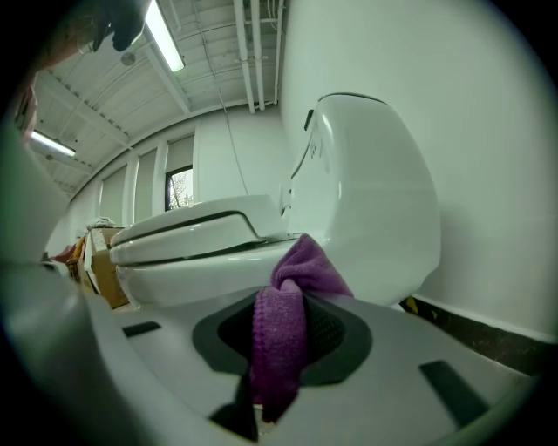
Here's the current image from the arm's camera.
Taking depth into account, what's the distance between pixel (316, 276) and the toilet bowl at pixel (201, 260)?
11 cm
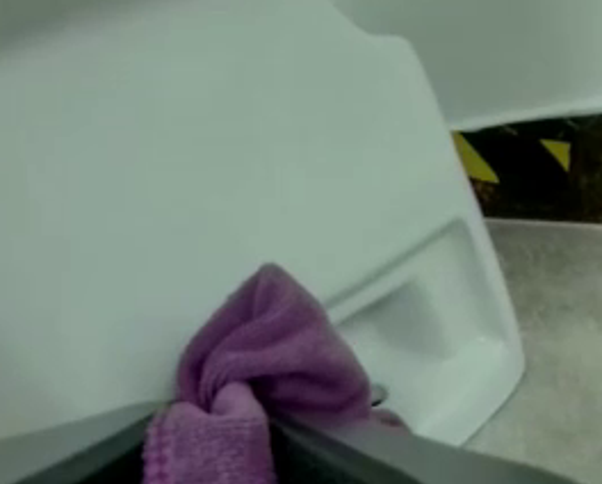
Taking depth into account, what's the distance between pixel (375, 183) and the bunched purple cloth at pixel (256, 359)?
8 cm
